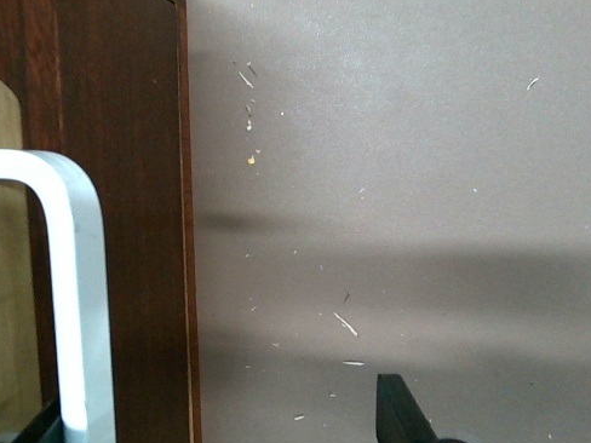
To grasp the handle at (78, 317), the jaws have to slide left.
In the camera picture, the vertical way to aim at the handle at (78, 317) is up.
